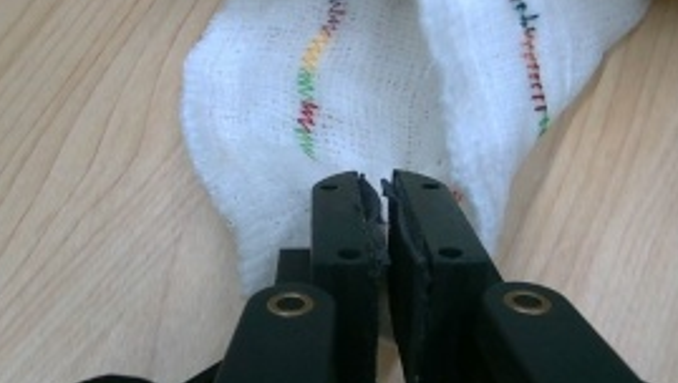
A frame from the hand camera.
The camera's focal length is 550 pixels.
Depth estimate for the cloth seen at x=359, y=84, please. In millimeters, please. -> Approximately 123 mm.
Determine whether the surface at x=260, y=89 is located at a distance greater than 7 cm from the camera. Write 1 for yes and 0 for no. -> 1
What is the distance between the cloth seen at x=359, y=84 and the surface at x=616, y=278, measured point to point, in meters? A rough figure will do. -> Somewhere around 0.07 m.
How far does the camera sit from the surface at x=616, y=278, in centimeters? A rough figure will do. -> The surface at x=616, y=278 sits about 12 cm away.
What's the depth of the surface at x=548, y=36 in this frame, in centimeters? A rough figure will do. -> Estimated at 12 cm.
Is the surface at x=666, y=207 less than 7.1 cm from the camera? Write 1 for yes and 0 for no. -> 0
